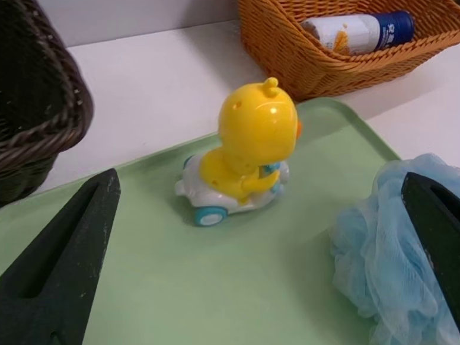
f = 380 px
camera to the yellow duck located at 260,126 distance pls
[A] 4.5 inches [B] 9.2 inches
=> B
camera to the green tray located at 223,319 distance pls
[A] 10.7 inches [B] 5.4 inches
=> A
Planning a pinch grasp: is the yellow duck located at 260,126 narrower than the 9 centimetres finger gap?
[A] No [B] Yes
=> B
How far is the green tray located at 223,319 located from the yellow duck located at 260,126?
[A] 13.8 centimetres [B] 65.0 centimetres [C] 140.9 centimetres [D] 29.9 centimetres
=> A
